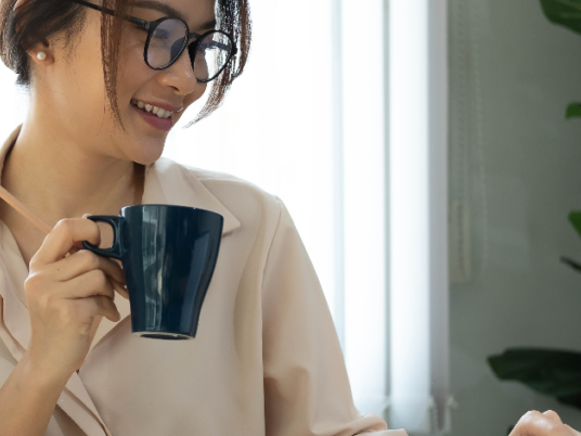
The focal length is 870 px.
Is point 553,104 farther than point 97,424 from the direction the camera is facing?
Yes

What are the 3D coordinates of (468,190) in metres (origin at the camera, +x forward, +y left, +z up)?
(2.39, -0.47, 0.07)

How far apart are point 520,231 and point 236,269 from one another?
4.88 ft

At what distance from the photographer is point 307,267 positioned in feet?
3.80

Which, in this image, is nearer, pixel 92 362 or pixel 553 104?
pixel 92 362

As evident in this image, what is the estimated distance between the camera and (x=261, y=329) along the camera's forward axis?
3.66ft

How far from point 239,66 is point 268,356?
0.37 meters

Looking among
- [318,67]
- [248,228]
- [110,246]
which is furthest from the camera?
[318,67]

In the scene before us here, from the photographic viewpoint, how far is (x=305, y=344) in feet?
3.60

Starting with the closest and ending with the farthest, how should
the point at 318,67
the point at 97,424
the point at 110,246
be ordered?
the point at 110,246 < the point at 97,424 < the point at 318,67

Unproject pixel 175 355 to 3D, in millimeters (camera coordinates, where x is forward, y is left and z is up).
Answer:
(1047, 140, -167)

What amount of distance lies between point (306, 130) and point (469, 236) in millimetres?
609

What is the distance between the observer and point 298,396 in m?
1.08

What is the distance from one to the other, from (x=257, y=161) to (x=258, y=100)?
0.14m

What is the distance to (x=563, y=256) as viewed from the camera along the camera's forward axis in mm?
2481

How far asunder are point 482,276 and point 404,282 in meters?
0.37

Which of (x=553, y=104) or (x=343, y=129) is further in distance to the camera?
(x=553, y=104)

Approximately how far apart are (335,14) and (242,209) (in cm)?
107

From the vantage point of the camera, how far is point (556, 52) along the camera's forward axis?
8.26 ft

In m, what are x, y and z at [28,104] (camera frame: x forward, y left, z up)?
(1.12, 0.34, 0.15)

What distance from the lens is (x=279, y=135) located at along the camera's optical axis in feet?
6.66

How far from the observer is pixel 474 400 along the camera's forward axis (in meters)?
2.36

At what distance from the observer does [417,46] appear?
7.17ft
